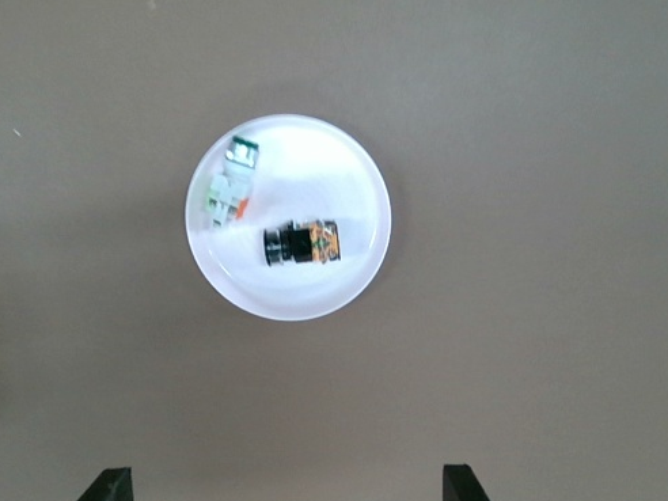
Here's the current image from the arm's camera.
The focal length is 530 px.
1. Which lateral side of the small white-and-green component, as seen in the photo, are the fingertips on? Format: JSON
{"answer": "right"}
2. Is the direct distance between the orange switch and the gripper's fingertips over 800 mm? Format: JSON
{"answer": false}
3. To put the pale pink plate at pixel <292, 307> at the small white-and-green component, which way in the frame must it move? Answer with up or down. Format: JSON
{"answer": "up"}
